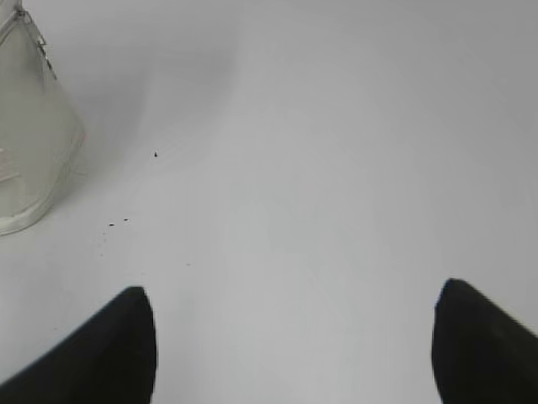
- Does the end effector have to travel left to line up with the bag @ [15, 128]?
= Yes
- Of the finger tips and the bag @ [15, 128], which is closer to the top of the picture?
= The bag @ [15, 128]
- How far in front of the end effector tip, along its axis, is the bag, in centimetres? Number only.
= 28.8
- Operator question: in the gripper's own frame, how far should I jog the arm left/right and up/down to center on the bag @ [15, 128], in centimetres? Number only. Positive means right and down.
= [-19.7, 3.2]
